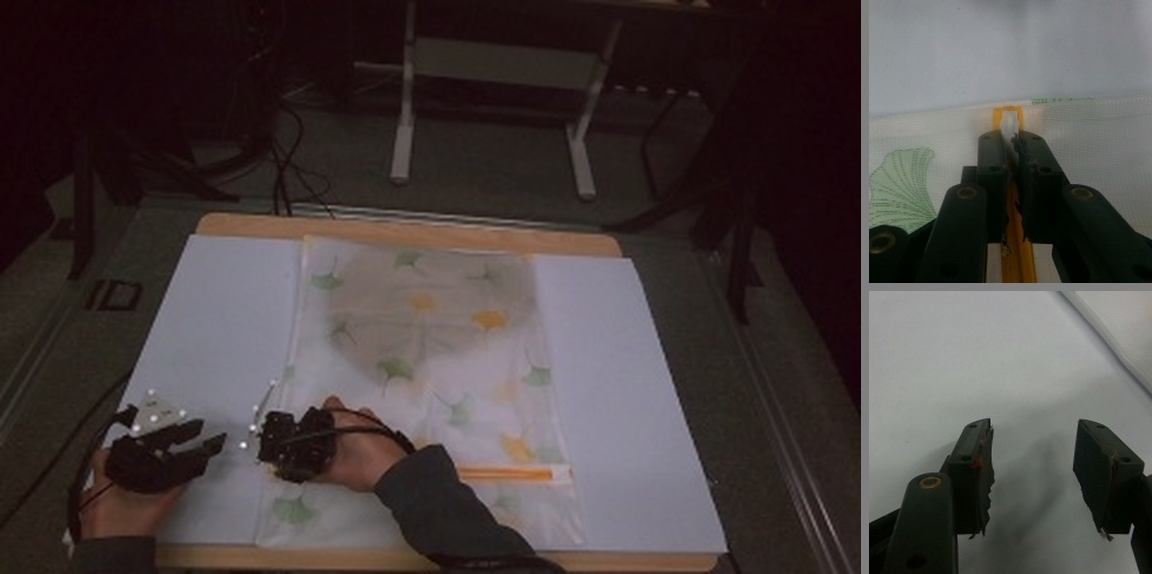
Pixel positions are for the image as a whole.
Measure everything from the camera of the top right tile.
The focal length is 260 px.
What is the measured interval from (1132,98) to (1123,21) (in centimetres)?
3.6

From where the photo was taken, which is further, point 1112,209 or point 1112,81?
point 1112,81

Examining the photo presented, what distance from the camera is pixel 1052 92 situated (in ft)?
0.386

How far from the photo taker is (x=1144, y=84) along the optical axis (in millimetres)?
120

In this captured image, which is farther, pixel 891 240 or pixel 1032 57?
pixel 1032 57

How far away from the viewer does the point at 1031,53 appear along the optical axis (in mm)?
119

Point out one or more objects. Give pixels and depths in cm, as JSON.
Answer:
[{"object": "orange zipper tape", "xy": [1016, 260], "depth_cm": 9.3}]

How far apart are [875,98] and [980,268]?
0.318ft

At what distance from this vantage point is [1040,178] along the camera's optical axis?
71 millimetres

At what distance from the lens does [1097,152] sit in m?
0.116

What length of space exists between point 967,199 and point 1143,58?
0.344 ft

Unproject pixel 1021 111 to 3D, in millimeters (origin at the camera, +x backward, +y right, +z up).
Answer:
(-106, 4, 12)

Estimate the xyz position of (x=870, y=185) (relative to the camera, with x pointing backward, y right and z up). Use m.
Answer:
(-0.106, -0.061, -0.019)

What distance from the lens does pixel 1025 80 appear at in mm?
117

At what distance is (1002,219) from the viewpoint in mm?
76

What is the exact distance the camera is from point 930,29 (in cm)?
11.7

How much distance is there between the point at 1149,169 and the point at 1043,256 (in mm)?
59

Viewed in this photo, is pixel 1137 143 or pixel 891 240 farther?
pixel 1137 143
